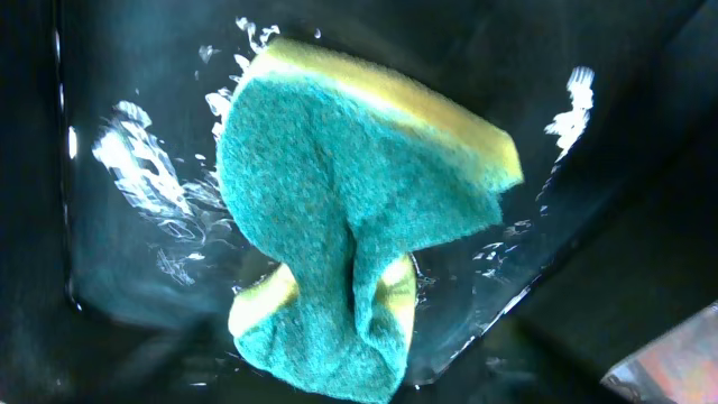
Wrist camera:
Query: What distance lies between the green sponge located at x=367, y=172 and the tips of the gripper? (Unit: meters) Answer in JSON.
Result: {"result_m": 0.044}
